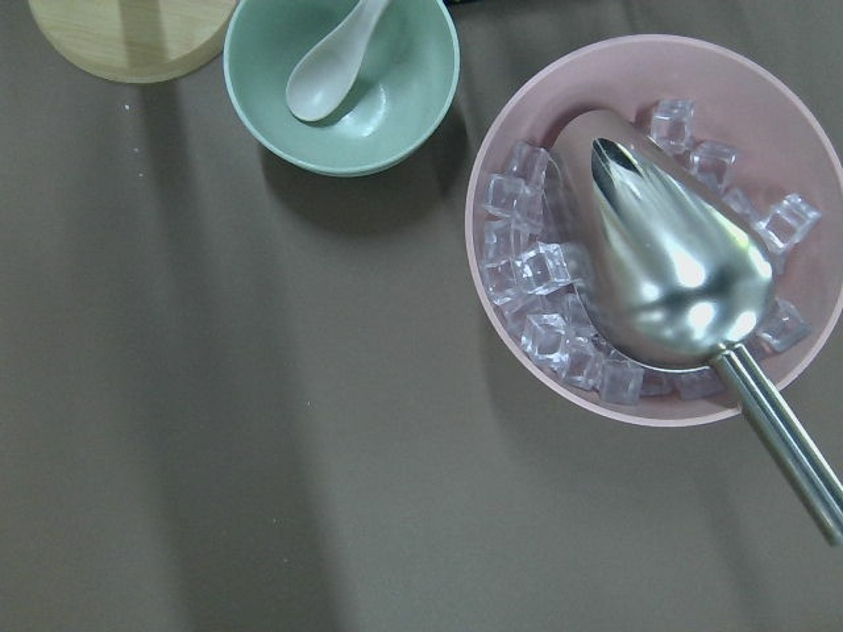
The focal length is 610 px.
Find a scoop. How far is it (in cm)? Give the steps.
Position in the image: (677, 289)
Edge pixels: (670, 370), (768, 262)
Size in pixels = √((768 - 670)² + (370 - 262)²) = 146 px
True size ≈ 7.0 cm
Distance from the camera = focal length × true size / size in pixels = 610 × 7.0 / 146 = 29.2 cm
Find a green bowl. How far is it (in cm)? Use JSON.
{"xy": [399, 99], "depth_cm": 39.9}
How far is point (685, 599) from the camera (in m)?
0.383
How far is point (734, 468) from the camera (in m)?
0.392
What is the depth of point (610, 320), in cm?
32.2
